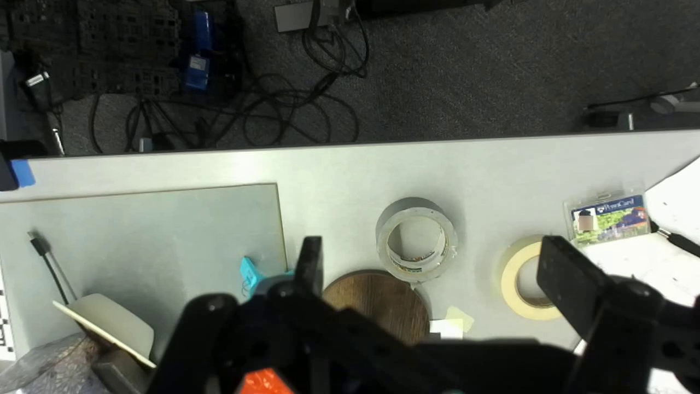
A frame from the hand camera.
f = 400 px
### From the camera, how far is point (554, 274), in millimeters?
147 millimeters

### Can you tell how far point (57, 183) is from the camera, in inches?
22.4 inches

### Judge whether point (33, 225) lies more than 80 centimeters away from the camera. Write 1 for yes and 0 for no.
0

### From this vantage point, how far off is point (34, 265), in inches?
23.4 inches

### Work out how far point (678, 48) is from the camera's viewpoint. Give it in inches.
48.4 inches

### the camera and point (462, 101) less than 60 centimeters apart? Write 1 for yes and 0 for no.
0

